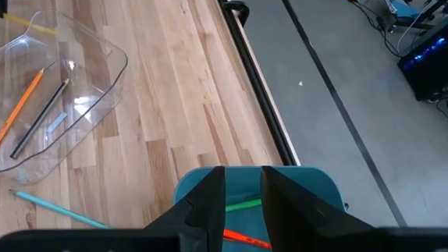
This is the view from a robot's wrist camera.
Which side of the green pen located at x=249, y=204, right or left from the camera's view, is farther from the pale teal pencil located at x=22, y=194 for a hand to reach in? Right.
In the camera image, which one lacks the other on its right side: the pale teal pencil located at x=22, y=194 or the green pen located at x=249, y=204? The green pen.
